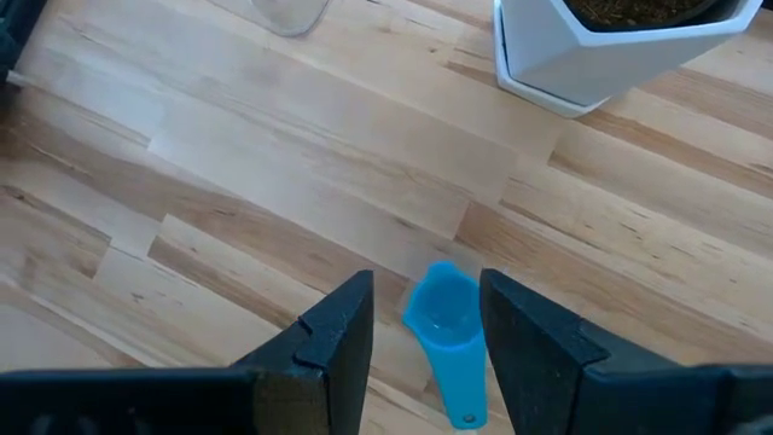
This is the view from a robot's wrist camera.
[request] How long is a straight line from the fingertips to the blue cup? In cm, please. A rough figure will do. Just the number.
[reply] 22
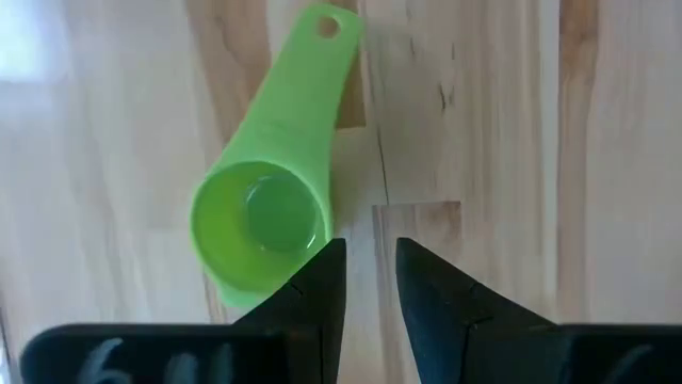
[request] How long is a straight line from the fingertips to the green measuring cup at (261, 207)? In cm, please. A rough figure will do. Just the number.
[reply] 9
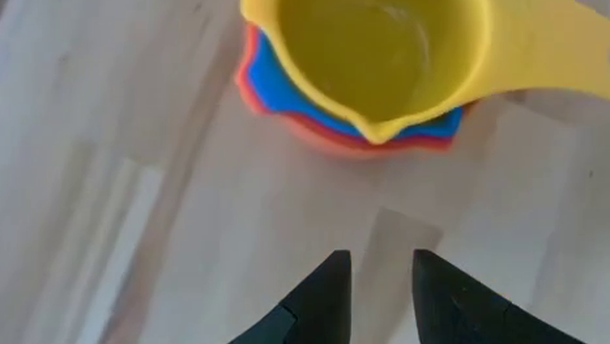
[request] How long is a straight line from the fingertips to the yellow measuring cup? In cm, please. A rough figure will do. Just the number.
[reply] 10
